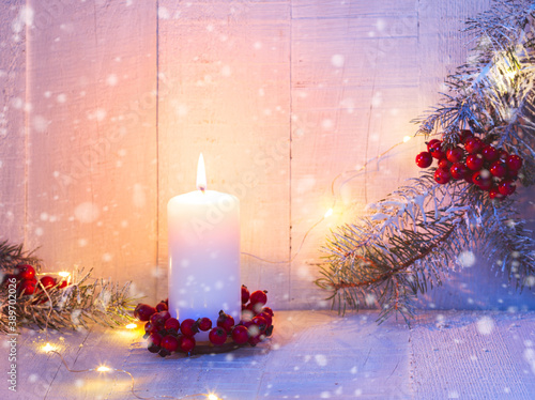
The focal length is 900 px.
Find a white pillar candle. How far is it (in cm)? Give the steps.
Location: (203, 255)
Endpoints: (201, 154), (203, 340)
Apparent size = √((203 - 201)² + (340 - 154)²) = 186 px
Real size ≈ 14.1 cm
Depth = focal length × real size / apparent size = 900 × 14.1 / 186 = 68.2 cm
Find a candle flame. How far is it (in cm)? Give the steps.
Location: (201, 174)
Endpoints: (201, 153), (202, 190)
Apparent size = √((202 - 201)² + (190 - 153)²) = 37 px
Real size ≈ 2.9 cm
Depth = focal length × real size / apparent size = 900 × 2.9 / 37 = 70.5 cm
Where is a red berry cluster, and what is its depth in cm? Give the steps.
Location: (218, 335)
Endpoints: (144, 331), (272, 318)
Apparent size = √((272 - 144)² + (331 - 318)²) = 129 px
Real size ≈ 9.6 cm
Depth = focal length × real size / apparent size = 900 × 9.6 / 129 = 67.0 cm
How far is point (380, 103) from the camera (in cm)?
74.9
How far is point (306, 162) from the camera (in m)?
0.757
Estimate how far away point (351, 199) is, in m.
0.757
